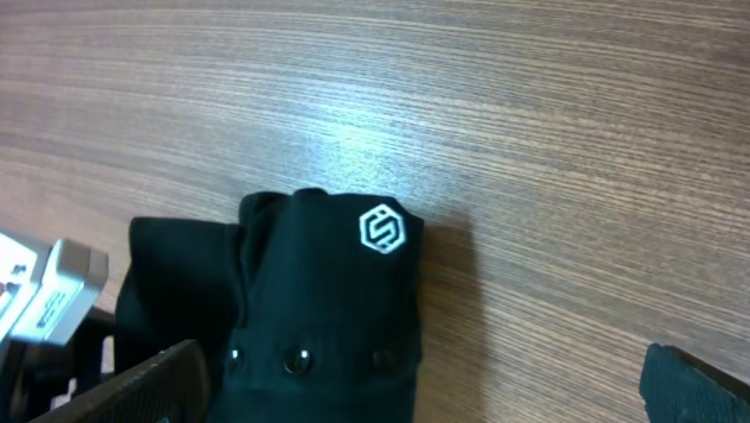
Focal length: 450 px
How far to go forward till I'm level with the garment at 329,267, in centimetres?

10.2 cm

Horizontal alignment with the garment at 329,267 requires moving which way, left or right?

left

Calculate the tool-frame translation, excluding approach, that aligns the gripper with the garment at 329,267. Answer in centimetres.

left: 4.8 cm; down: 4.3 cm

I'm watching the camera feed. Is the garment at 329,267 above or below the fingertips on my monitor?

above

